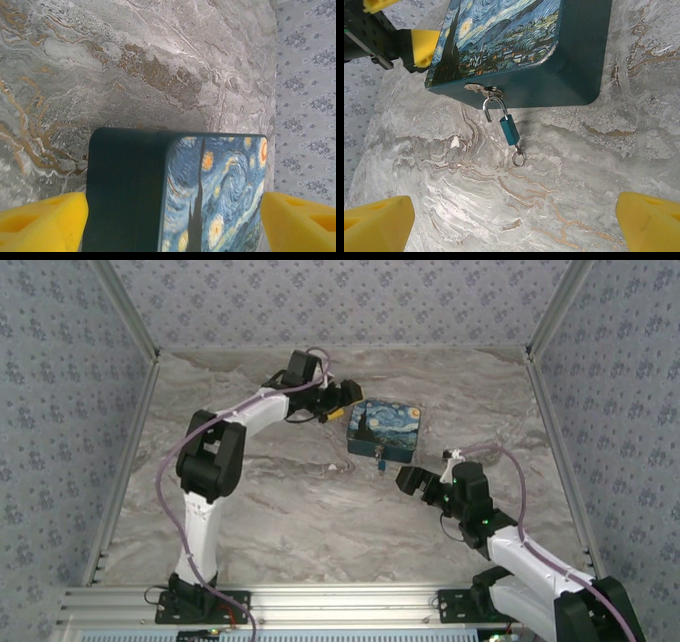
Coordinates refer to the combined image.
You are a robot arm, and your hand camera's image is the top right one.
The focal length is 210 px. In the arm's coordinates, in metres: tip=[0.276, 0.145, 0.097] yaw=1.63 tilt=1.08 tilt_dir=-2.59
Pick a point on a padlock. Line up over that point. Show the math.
Padlock: at (510, 130)
Going straight down, the gripper lands at: (590, 209)
Gap right in the picture ≈ -0.048 m
Gap up in the picture ≈ 0.068 m
Picture right, in the arm's axes = (cos(yaw), sin(yaw)) = (cos(1.63), sin(1.63)) = (-0.059, 0.998)
Picture up, in the arm's axes = (-sin(yaw), cos(yaw)) = (-0.998, -0.059)
Move = gap right · picture right + gap up · picture up = -0.048 · (-0.059, 0.998) + 0.068 · (-0.998, -0.059) = (-0.065, -0.052) m
Goal = tip + move = (0.276, 0.145) + (-0.065, -0.052) = (0.211, 0.093) m
Distance to move = √((-0.065)² + (-0.052)²) = 0.083 m
Already lined up (within 0.02 m)? 0.083 ≥ 0.02, so no
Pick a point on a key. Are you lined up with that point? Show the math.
Key: at (518, 158)
Going straight down, the gripper lands at: (590, 209)
Gap right in the picture ≈ -0.065 m
Gap up in the picture ≈ 0.052 m
Picture right, in the arm's axes = (cos(yaw), sin(yaw)) = (cos(1.63), sin(1.63)) = (-0.059, 0.998)
Picture up, in the arm's axes = (-sin(yaw), cos(yaw)) = (-0.998, -0.059)
Move = gap right · picture right + gap up · picture up = -0.065 · (-0.059, 0.998) + 0.052 · (-0.998, -0.059) = (-0.048, -0.068) m
Goal = tip + move = (0.276, 0.145) + (-0.048, -0.068) = (0.228, 0.077) m
Distance to move = √((-0.048)² + (-0.068)²) = 0.083 m
Lined up (within 0.02 m)? 0.083 ≥ 0.02, so no
